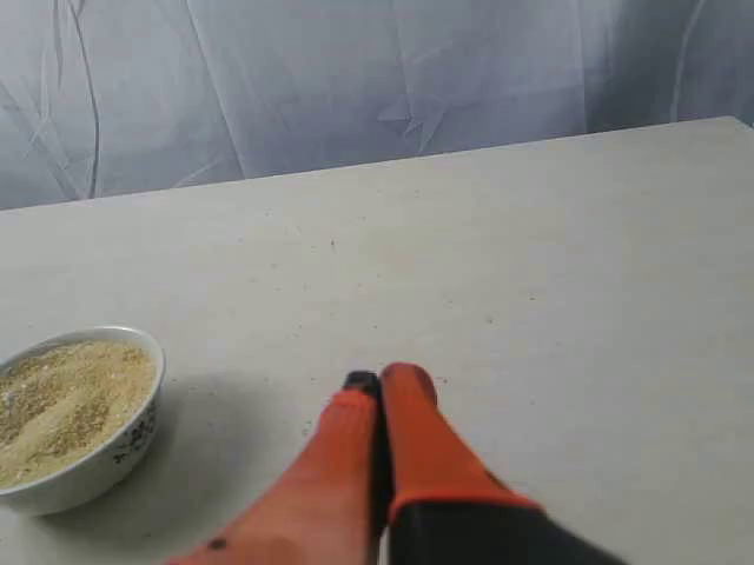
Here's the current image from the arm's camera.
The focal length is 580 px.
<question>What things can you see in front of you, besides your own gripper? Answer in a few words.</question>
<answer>Bowl of tan grainy material, pale tabletop, greyish sheet behind</answer>
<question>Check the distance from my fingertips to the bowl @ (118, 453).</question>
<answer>25.1 centimetres</answer>
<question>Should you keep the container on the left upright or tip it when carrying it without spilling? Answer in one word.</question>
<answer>Upright</answer>
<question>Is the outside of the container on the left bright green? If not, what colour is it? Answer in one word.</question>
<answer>White</answer>
